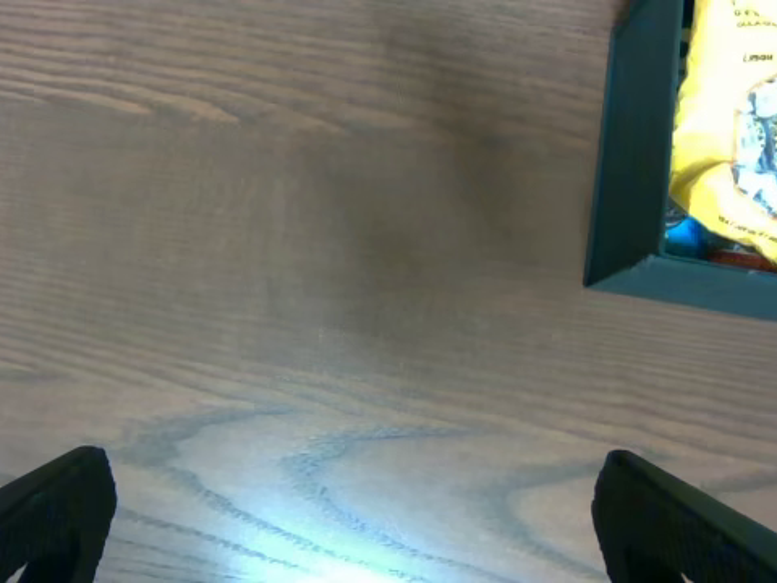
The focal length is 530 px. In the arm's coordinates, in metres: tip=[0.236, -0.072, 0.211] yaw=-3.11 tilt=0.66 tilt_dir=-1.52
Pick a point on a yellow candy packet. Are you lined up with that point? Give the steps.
Yellow candy packet: pixel (768, 110)
Where the gripper would land if lowered straight down: (351, 425)
Error right in the image ≈ 0.209 m
Error up in the image ≈ 0.158 m
Image right, in the arm's axes = (cos(yaw), sin(yaw)) = (cos(-3.11), sin(-3.11)) = (-1.000, -0.032)
Image up, in the arm's axes = (-sin(yaw), cos(yaw)) = (0.032, -1.000)
Move = error right × image right + error up × image up = 0.209 × (-1.000, -0.032) + 0.158 × (0.032, -1.000) = (-0.204, -0.165) m
Target = tip + move = (0.236, -0.072) + (-0.204, -0.165) = (0.032, -0.237) m
Distance to move = √((-0.204)² + (-0.165)²) = 0.262 m
Lined up (within 0.02 m)? 0.262 ≥ 0.02, so no
